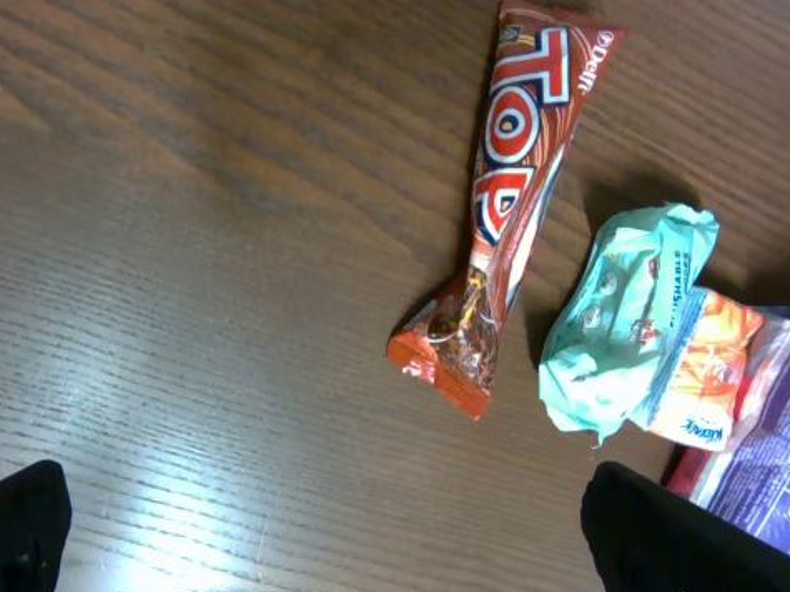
**Which side edge of the image is the teal packet near (611,335) not nearer to than the purple package, left or right?**
right

**Suppose the purple package stays put and the teal packet near (611,335) gets nudged toward it. Seen from the camera, does the teal packet near (611,335) slide left or right?**
right

**Once the picture is rotated 180 degrees, which would have the larger top-origin y pixel value, the purple package or the teal packet near (611,335)?**
the teal packet

